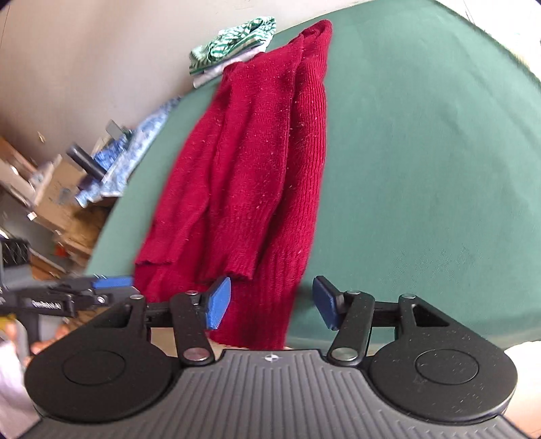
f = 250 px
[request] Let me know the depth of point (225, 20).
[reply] 54.8 centimeters
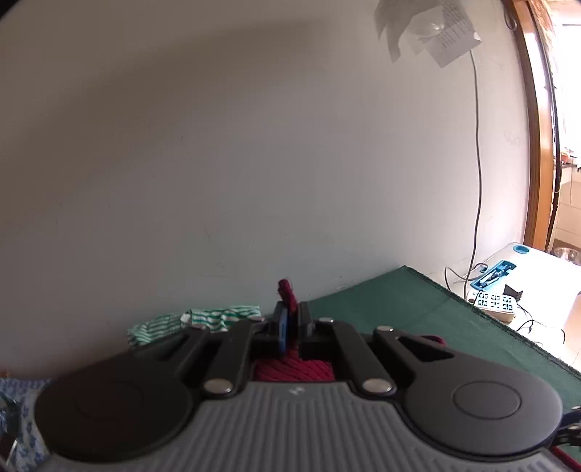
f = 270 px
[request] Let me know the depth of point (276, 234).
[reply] 58.7 centimeters
